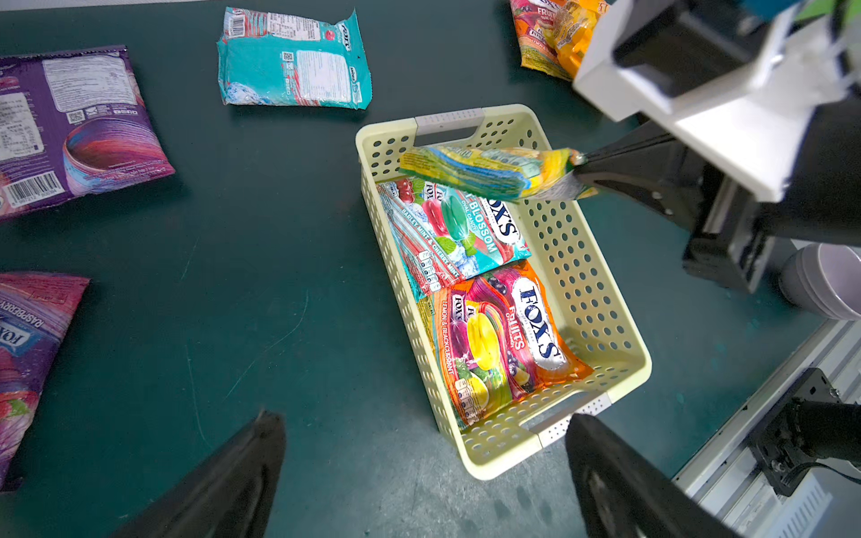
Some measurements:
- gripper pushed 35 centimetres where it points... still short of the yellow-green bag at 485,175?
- Nope
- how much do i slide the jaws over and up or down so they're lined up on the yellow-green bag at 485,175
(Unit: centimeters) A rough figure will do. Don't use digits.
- Four centimetres right, then four centimetres up
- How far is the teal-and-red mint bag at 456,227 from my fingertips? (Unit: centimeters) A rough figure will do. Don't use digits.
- Twenty-six centimetres
